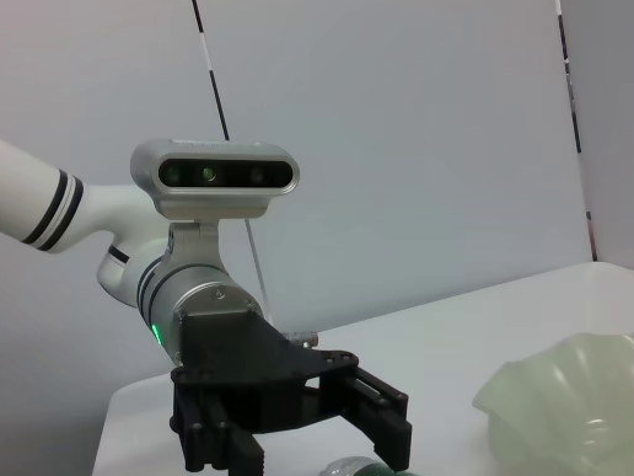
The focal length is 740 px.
Operator: the depth at the point at <96, 330> in millimetres? Leave out the unit.
Robot: 837
Operator: How far is the point at <96, 330> from the point at <381, 25> in millimetres? Leave out the unit.
Robot: 467
Operator: Distance of the point at <412, 11> relative to the point at <536, 71> in millimetres? Leave out the unit.
Robot: 163
Operator: Give me the range from the camera to the point at <536, 71>. In millimetres, please. Leave out the unit.
Robot: 869
Operator: How far is the point at <520, 127> from where the picture was taken in millimetres? Leave out the unit.
Robot: 880
Operator: which of the point at <107, 472> and the point at <381, 25> does the camera see from farther away
Robot: point at <381, 25>
